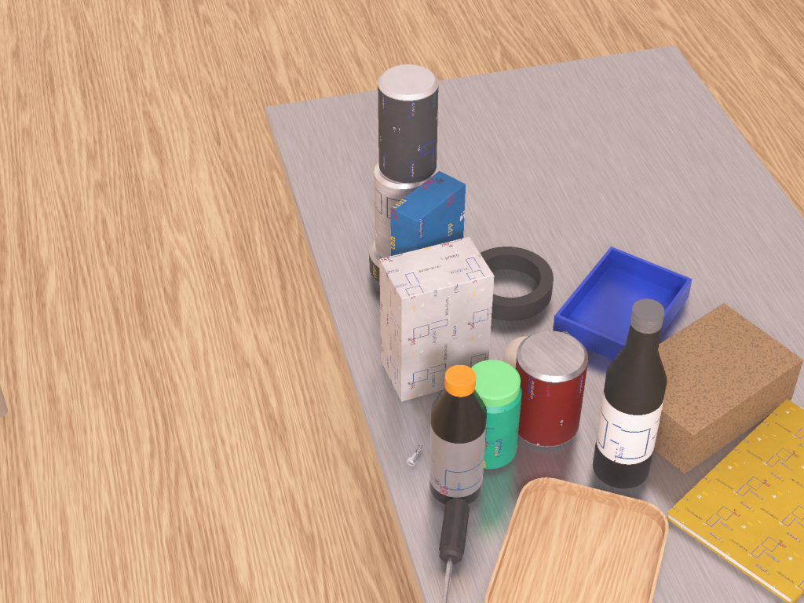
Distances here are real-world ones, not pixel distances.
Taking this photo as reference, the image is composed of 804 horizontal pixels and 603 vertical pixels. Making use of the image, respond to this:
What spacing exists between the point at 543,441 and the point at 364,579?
78.8 centimetres

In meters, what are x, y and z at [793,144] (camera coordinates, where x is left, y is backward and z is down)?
(-0.860, -2.976, -0.346)

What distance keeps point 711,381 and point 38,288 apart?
1.59 meters

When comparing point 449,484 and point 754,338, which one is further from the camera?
point 754,338

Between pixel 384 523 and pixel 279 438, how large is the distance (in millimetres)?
260

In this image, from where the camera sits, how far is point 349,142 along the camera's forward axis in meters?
1.85

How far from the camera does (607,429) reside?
4.495 feet

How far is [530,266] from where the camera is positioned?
5.392ft

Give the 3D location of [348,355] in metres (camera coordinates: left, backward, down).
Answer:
(0.062, -1.556, 0.062)

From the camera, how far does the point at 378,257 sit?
64.01 inches

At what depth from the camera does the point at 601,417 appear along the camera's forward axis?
54.13 inches

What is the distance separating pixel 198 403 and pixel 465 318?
1.07 m

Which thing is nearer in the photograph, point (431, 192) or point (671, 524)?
point (671, 524)

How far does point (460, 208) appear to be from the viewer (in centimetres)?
151.3

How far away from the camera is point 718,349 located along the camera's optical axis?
1473 mm

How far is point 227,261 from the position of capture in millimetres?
2693

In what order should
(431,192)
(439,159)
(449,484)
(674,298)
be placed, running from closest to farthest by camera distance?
(449,484) → (431,192) → (674,298) → (439,159)

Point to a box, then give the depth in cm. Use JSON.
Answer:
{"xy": [719, 385], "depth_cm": 143.5}
